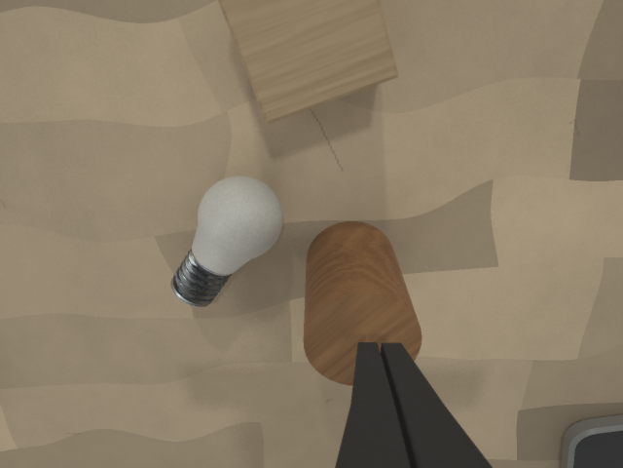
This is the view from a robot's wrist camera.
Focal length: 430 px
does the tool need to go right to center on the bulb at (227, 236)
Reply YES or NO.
NO
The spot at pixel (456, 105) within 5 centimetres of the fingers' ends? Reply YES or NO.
NO
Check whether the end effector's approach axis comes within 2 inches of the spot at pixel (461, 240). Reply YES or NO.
YES
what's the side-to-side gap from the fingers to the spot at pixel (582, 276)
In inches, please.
I'd say 3.4 inches right.
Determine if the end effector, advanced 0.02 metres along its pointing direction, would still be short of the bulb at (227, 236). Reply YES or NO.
YES
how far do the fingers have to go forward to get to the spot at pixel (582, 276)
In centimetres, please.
Approx. 6.2 centimetres.
